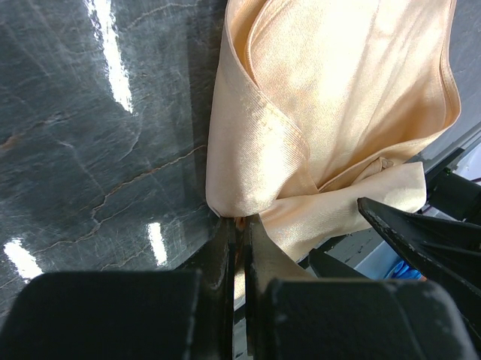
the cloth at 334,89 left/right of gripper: right
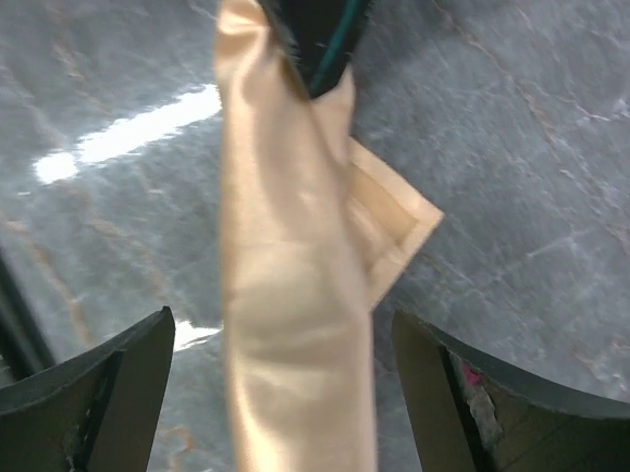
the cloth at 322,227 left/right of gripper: right
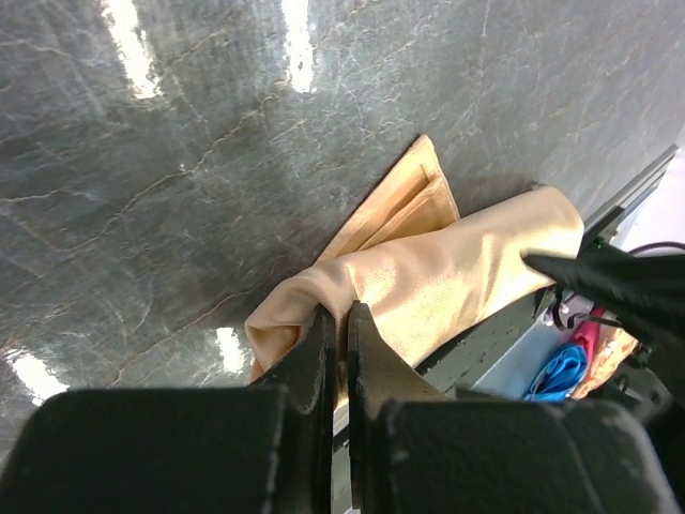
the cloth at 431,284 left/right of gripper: right
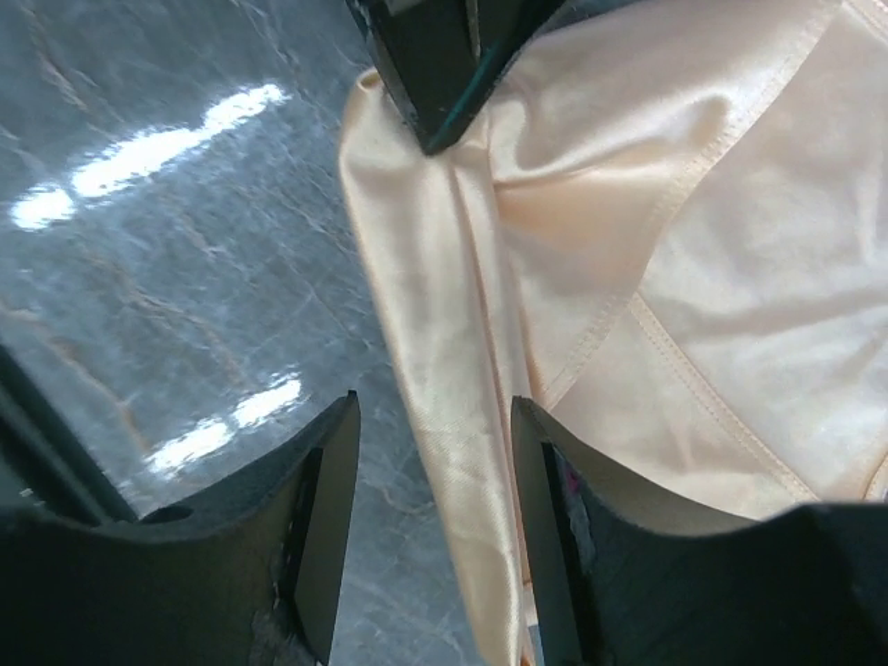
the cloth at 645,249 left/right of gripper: right
